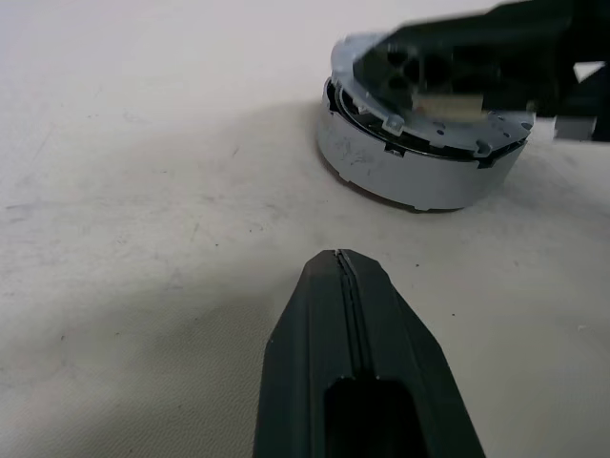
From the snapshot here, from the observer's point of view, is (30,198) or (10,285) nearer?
(10,285)

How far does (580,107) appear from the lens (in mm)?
118

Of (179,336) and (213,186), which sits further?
(213,186)

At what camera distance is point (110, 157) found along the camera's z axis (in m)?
0.155

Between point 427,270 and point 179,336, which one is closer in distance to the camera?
point 179,336

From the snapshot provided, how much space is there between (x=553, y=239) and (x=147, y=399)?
0.161 m

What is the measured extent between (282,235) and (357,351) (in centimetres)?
8.0

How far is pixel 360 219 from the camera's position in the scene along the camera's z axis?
5.82 inches

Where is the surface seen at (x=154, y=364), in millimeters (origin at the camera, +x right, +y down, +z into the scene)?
(-40, 36, 99)

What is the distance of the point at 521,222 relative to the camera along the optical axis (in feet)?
0.523

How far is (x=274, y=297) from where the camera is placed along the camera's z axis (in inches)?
4.62

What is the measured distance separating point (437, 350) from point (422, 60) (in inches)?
3.75

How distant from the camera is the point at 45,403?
0.293 ft

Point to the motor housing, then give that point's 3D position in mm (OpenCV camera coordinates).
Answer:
[410, 176], at (41, -21, 145)

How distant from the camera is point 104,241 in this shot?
12.4 centimetres

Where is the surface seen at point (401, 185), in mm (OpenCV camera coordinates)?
(39, -18, 149)

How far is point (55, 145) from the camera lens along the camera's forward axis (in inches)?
6.14

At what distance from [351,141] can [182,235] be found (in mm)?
74
